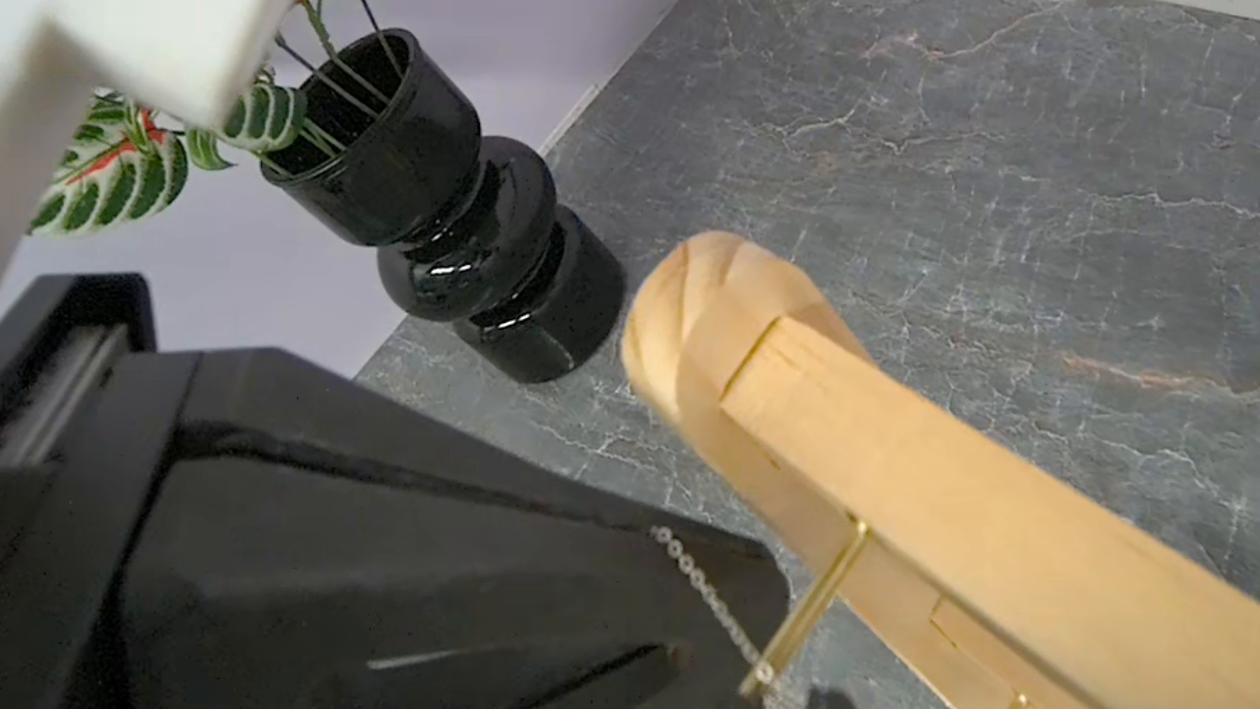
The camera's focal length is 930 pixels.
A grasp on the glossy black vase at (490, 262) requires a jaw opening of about 9.7 centimetres.
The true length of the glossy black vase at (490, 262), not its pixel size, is 19.6 centimetres.
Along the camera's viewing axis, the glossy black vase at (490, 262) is 47.1 centimetres out.
